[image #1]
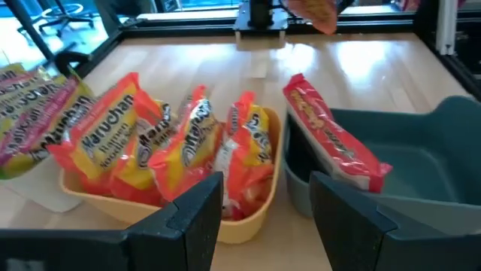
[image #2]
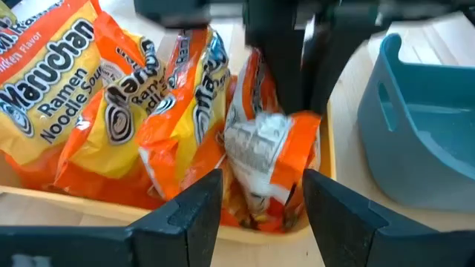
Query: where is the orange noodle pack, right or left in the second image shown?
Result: Left
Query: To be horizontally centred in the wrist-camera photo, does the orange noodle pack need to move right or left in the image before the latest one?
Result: Right
